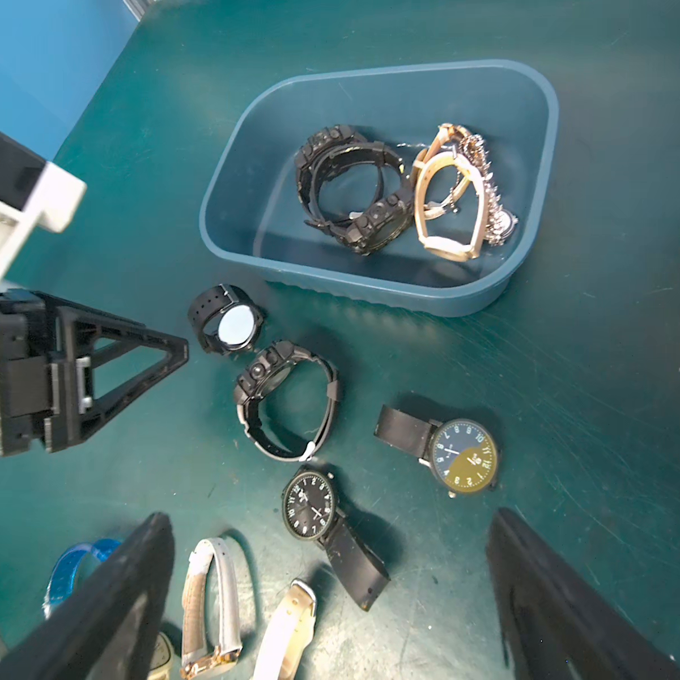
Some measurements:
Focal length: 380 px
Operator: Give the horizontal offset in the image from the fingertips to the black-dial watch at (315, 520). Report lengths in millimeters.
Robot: left: 4mm
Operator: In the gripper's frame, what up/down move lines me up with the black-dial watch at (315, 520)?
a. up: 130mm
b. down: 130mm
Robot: b. down: 130mm
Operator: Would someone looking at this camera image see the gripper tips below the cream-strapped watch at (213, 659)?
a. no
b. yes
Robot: a. no
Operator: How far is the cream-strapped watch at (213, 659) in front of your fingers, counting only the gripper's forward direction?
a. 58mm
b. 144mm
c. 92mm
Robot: a. 58mm
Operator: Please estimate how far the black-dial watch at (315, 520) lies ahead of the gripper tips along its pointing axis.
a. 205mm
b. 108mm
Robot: b. 108mm
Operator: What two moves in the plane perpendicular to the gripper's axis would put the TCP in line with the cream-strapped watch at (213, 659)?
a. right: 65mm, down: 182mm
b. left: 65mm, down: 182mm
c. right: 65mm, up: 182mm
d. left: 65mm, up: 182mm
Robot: b. left: 65mm, down: 182mm
